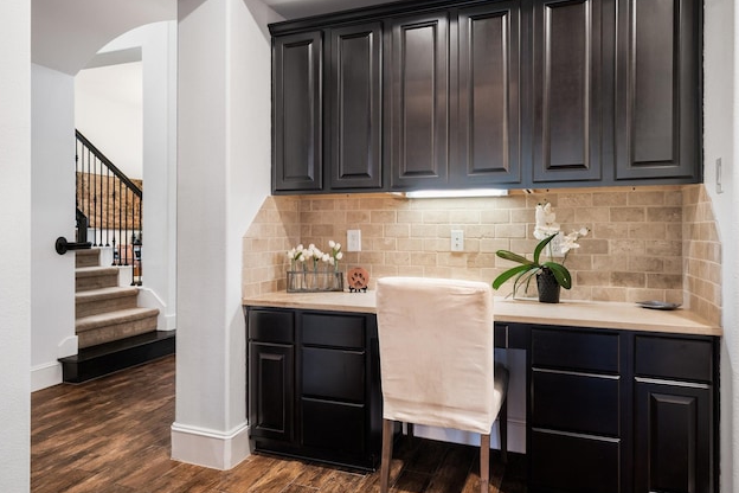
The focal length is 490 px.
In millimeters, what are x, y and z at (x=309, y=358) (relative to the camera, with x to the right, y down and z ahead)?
(-323, 606, 2641)

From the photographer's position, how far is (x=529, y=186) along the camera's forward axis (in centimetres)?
246

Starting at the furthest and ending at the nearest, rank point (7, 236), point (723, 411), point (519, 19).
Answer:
point (519, 19), point (723, 411), point (7, 236)

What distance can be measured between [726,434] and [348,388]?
64.5 inches

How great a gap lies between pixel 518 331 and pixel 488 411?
0.40 meters

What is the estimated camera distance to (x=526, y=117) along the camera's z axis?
8.03 feet

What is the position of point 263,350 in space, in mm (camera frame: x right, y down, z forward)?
(-597, 584, 2749)

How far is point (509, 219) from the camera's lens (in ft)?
9.30

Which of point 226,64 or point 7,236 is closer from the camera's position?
point 7,236

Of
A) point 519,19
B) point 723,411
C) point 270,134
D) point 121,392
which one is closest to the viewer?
point 723,411

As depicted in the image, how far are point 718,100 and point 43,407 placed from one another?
4409 mm

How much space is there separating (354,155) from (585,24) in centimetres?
133

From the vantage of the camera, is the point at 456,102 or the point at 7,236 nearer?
the point at 7,236

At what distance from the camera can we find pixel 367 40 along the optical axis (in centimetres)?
276

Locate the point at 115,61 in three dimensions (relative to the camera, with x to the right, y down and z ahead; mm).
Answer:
(-2901, -2117, 5584)

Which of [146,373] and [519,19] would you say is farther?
[146,373]

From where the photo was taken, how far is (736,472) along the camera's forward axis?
1808 millimetres

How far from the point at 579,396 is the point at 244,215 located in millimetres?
1944

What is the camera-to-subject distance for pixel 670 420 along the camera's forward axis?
200cm

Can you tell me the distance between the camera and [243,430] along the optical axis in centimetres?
273

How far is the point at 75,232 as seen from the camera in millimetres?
4315

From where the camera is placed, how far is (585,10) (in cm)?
234

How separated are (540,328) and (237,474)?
67.6 inches
